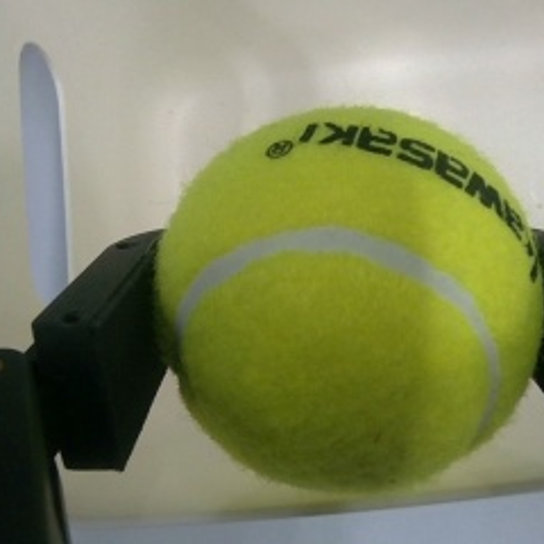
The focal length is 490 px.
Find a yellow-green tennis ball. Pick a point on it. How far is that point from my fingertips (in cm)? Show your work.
Where the fingertips would meet: pixel (344, 300), depth ≈ 11.2 cm
Yellow-green tennis ball: pixel (350, 282), depth ≈ 6.9 cm
Forward = object depth − fingertip depth = 6.9 − 11.2 = -4.3 cm
Right of the fingertips ≈ -0.3 cm
Down from the fingertips ≈ -0.5 cm
Total distance = √(forward² + right² + down²) = √((-4.3)² + (-0.3)² + (-0.5)²) = 4.3 cm
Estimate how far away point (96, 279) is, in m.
0.083
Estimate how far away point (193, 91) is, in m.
0.245
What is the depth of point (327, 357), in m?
0.070
